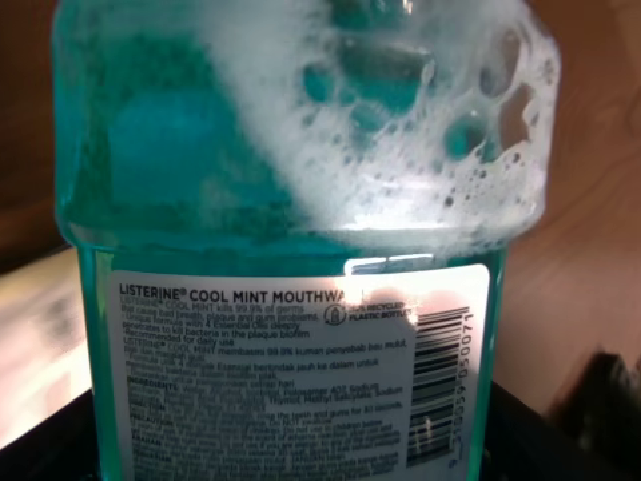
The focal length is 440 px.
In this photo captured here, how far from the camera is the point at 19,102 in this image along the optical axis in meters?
0.23

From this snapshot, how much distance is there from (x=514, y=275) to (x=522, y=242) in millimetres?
39

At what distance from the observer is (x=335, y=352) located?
0.06 m

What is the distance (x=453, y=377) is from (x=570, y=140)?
22.37 inches

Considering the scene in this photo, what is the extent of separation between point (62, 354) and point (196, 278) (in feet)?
0.57

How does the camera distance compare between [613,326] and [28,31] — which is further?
[613,326]

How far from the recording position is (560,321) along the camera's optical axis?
48.6 centimetres

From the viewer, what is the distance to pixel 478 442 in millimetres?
70

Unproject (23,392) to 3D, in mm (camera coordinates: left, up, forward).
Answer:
(127, -65, 174)

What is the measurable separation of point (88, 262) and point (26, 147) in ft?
0.71

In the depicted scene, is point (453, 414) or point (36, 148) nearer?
point (453, 414)

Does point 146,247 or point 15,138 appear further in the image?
point 15,138

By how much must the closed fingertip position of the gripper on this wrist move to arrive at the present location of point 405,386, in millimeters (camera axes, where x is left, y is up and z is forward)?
(-20, 13, -33)

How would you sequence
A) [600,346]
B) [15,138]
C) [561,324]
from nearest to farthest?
[15,138] → [561,324] → [600,346]

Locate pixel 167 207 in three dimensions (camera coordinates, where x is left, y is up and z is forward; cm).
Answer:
(2.1, 0.4, 5.7)

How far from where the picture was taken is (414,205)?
6.1cm

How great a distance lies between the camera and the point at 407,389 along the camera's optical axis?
0.06 metres

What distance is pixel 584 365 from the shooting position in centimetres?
50.2

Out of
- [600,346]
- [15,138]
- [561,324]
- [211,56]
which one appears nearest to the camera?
[211,56]

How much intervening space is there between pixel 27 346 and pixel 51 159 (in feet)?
0.36

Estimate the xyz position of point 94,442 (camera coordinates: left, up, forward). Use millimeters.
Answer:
(39, -35, 72)

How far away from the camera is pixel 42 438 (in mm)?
62

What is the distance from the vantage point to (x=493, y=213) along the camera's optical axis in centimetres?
6.6

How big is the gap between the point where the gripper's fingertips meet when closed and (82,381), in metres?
0.15

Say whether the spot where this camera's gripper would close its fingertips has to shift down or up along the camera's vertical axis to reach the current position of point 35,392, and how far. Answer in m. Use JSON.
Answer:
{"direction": "down", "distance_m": 0.032}

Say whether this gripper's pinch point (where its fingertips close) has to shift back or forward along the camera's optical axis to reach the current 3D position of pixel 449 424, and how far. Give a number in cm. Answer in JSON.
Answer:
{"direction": "back", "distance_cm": 2.9}

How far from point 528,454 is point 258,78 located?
0.06 metres
